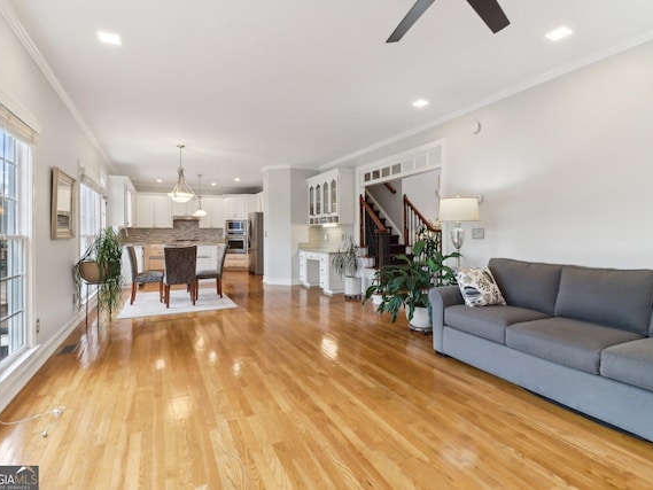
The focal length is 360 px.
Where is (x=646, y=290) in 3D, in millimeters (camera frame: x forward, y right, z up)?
(2489, 2284, -327)

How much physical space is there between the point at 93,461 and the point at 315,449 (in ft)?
3.68

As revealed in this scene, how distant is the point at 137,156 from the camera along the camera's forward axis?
7.03 meters

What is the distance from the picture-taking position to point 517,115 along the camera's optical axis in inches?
148

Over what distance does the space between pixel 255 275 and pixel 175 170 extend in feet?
11.0

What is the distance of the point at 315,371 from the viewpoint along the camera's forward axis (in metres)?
3.02

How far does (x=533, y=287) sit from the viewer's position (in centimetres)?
320

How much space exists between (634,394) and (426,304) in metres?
2.13

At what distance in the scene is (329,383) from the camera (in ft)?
9.07

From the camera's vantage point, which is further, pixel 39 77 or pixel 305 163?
pixel 305 163

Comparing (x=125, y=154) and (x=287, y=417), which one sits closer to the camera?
(x=287, y=417)

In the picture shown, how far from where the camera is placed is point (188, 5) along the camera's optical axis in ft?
7.95

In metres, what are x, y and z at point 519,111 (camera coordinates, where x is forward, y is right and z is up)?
(3.74, 2.05, 1.42)

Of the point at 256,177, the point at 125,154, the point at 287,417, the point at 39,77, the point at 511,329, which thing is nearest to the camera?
the point at 287,417

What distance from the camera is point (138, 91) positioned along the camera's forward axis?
3839 mm

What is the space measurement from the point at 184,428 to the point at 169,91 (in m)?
3.34

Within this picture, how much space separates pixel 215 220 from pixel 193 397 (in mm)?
9078

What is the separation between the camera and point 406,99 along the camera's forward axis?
412cm

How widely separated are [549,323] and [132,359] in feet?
11.8

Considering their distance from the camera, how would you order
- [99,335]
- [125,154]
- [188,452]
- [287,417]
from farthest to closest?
[125,154]
[99,335]
[287,417]
[188,452]

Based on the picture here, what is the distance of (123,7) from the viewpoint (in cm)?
244

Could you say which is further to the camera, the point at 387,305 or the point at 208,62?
the point at 387,305

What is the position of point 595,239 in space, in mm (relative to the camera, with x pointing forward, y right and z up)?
(3124, 2398, 51)
